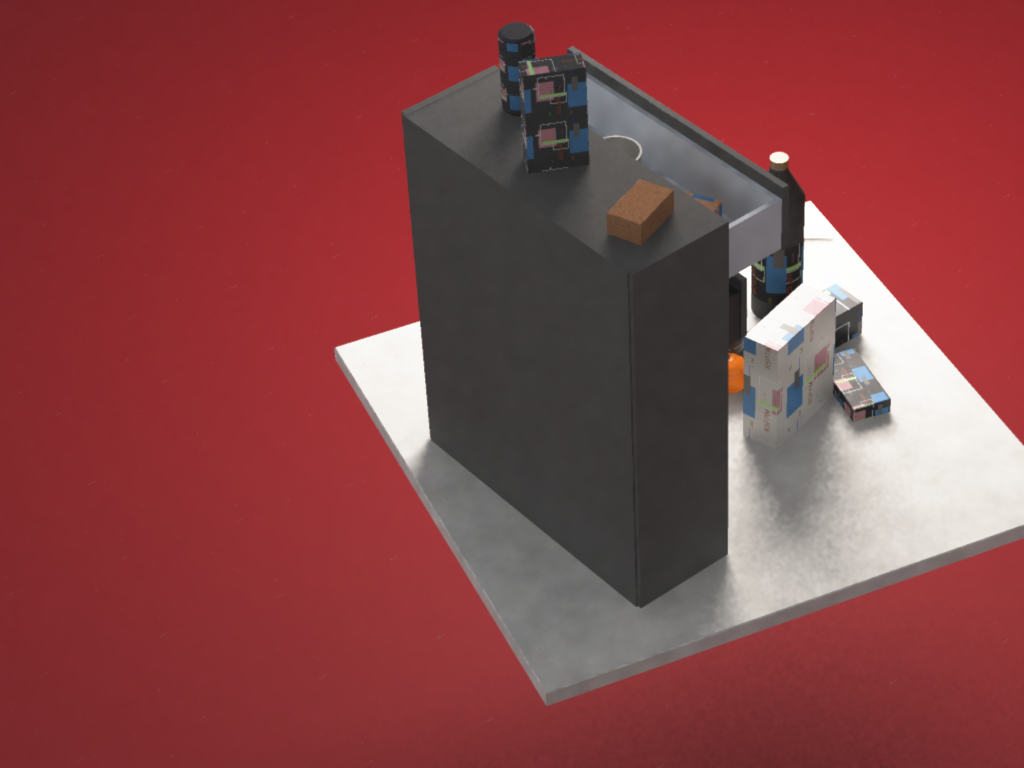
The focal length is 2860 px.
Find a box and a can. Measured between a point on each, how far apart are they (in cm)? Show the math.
Box: at (640, 212), depth ≈ 394.2 cm
Can: at (510, 54), depth ≈ 411.9 cm
Offset across the image ≈ 29.8 cm
Depth offset = 411.9 - 394.2 = 17.7 cm
Distance = sqrt(offset across the image^2 + depth offset^2) = sqrt(29.8^2 + 17.7^2) = 34.7 cm
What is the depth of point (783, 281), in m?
4.755
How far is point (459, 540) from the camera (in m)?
4.447
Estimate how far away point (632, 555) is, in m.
4.254
